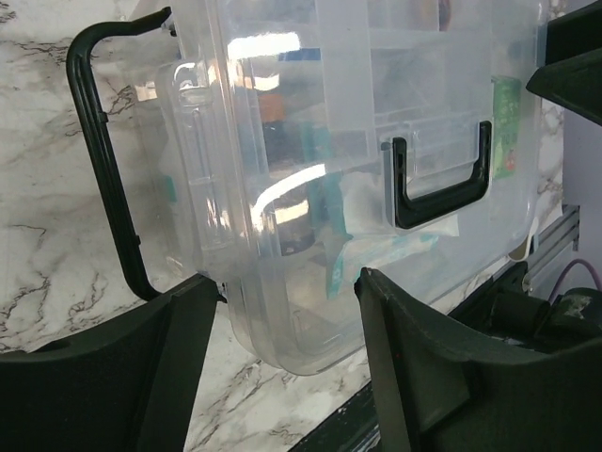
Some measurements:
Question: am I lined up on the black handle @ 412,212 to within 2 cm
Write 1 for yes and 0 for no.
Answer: 0

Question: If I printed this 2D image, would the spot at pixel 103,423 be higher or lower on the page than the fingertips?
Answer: lower

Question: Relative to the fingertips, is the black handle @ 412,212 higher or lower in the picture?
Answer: higher

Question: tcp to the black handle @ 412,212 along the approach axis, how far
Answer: 2.7 cm

